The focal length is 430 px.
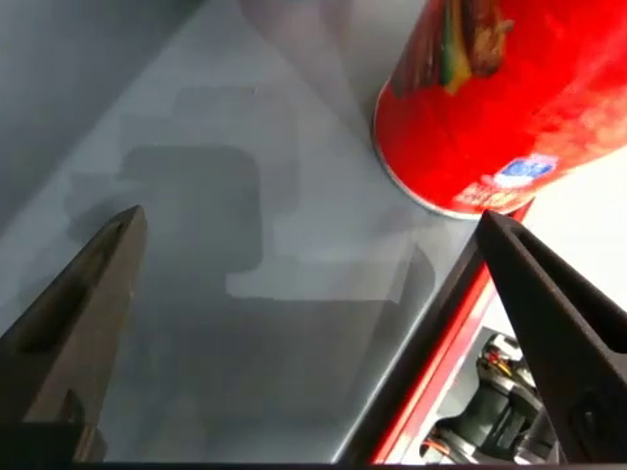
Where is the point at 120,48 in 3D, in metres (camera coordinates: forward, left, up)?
(0.164, 0.076, 0.073)

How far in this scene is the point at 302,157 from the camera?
0.16 m

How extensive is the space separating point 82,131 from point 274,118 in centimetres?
7.2

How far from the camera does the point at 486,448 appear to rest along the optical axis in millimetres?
898

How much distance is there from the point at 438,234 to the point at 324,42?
86 millimetres

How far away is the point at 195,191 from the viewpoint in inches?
5.94

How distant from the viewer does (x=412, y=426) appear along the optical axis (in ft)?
0.46

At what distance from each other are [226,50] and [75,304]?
118 mm

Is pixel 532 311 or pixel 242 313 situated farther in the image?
pixel 242 313

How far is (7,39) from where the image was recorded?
0.533ft

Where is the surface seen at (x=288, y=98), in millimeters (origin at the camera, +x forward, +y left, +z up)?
(162, 10, 51)

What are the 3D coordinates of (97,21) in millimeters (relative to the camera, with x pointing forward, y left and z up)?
(167, 87, 86)

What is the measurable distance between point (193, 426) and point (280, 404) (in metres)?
0.03

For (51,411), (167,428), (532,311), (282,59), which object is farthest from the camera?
(282,59)

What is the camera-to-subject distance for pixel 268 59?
0.17m

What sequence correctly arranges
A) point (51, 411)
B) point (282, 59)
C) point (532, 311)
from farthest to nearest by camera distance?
point (282, 59) > point (532, 311) > point (51, 411)

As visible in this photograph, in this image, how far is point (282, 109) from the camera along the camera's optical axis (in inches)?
6.34

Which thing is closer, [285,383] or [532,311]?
[532,311]

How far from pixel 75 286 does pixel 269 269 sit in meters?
0.07

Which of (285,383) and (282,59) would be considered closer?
(285,383)

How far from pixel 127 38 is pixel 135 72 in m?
0.02

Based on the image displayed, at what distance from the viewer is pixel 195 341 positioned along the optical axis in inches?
5.43

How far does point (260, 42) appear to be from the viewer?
16.8 cm
